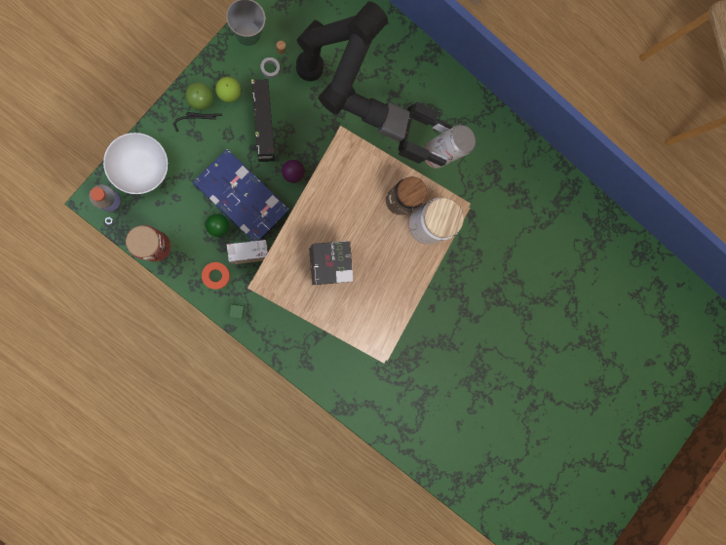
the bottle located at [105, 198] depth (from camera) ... 1.43 metres
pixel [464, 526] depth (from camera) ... 2.48 metres
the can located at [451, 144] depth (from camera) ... 1.32 metres
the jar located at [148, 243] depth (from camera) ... 1.39 metres
